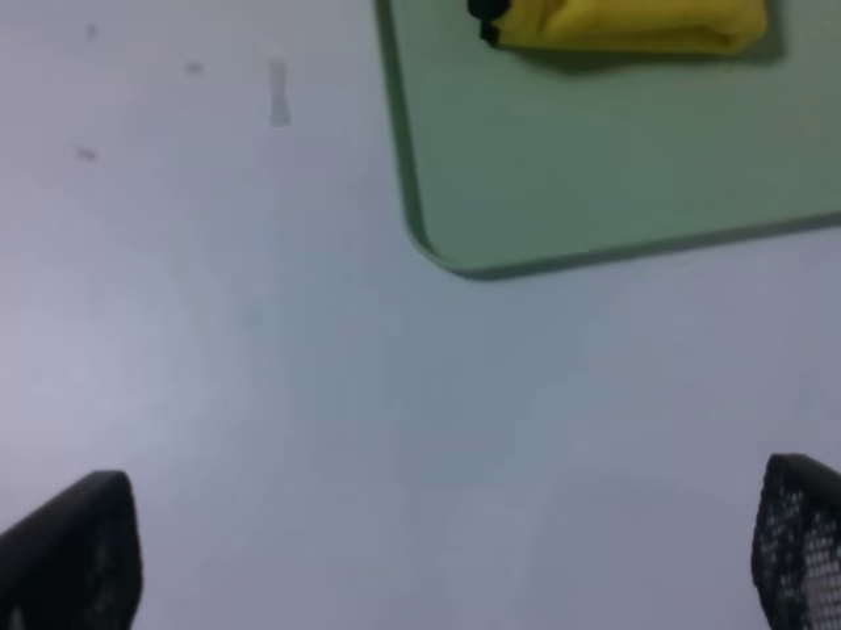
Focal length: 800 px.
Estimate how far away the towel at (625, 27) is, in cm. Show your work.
True size ~ 14.1 cm
Endpoints: (482, 27), (766, 27)
Size in the image = 766 - 482 = 284 px
Distance = focal length * true size / size in the image = 800 * 14.1 / 284 = 39.7 cm
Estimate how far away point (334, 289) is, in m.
0.41
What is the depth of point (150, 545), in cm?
38.9
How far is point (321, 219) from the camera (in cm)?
42.1
